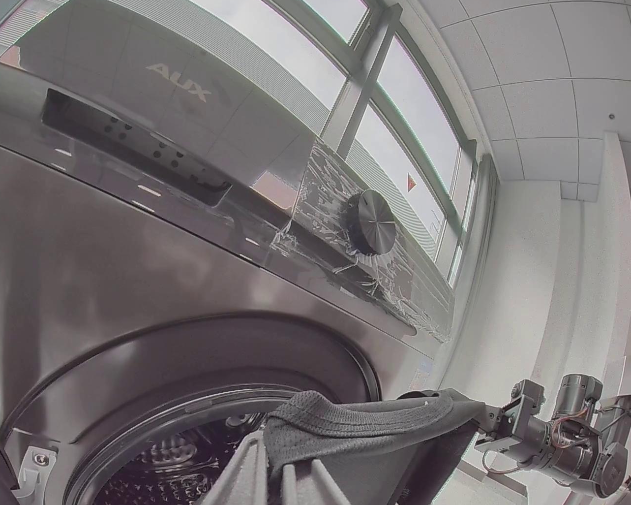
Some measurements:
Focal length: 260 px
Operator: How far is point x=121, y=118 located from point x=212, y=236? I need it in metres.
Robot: About 0.083 metres.
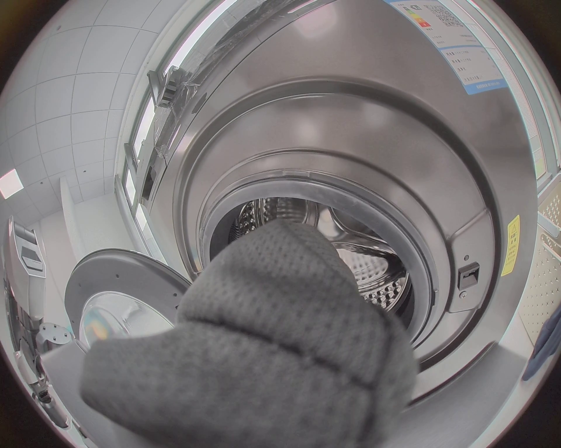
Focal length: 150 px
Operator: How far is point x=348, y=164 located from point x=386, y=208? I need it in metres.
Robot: About 0.041 metres.
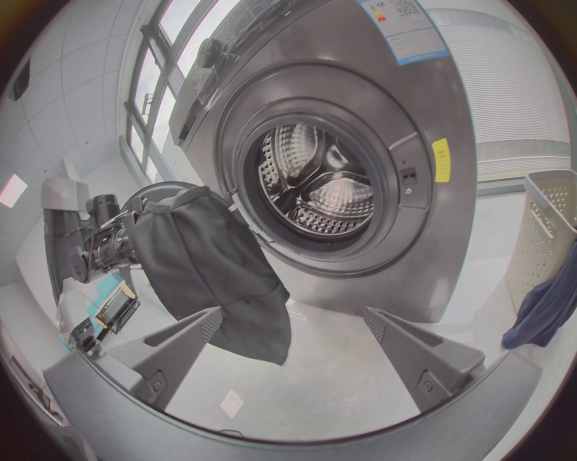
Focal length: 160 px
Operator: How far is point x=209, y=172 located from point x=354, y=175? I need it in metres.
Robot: About 0.442 metres.
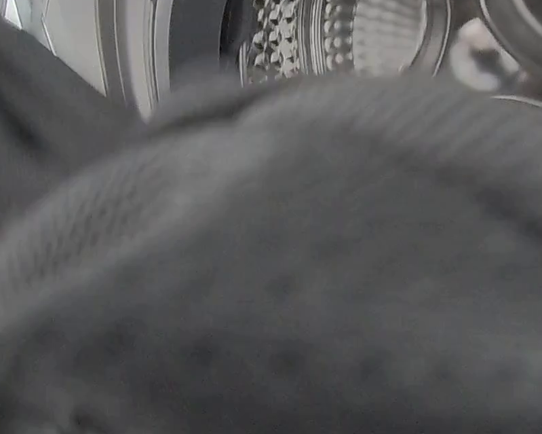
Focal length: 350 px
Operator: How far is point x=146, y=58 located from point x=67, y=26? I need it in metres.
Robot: About 0.121 metres.
